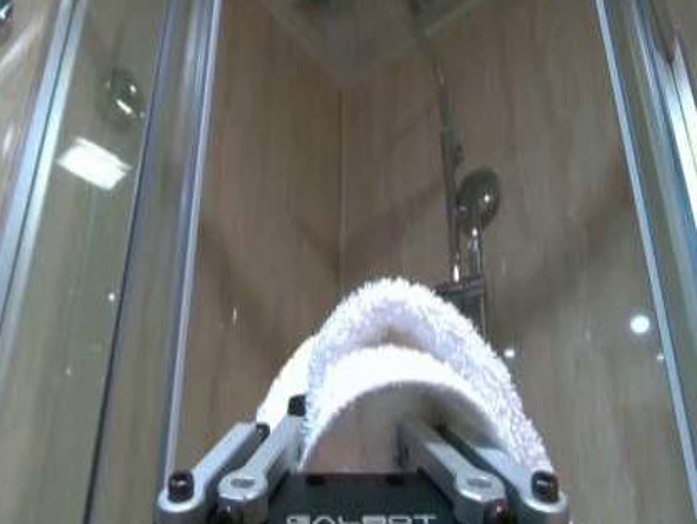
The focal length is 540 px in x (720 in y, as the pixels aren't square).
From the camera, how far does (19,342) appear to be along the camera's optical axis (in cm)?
77.8

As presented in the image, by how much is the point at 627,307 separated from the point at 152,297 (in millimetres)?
854

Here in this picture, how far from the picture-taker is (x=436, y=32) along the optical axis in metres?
1.488

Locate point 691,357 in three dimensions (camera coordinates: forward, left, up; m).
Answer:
(0.565, -0.344, -0.071)

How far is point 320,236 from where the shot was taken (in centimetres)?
143.4

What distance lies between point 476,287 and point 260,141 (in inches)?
23.24

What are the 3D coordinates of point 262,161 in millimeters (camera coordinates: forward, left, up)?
(1341, 216, 193)

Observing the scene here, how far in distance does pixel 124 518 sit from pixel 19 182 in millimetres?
590

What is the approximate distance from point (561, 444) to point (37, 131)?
1.029m

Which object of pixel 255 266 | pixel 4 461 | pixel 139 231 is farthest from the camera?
pixel 255 266

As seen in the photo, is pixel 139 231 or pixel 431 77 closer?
pixel 139 231

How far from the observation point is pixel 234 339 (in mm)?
1159

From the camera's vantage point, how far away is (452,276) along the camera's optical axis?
3.994 ft

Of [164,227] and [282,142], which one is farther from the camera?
[282,142]

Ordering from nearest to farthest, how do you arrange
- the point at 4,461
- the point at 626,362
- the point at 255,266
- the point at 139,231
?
the point at 139,231
the point at 4,461
the point at 626,362
the point at 255,266

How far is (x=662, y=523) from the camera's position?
898 mm

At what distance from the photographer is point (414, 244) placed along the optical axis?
1308 millimetres

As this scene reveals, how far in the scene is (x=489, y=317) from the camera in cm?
115.9

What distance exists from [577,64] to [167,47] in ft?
2.996

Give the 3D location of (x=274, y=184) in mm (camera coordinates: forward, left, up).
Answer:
(1354, 188, 150)

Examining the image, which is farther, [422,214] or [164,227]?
[422,214]

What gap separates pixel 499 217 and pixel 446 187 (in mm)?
142

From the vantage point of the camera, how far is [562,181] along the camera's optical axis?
3.772 feet
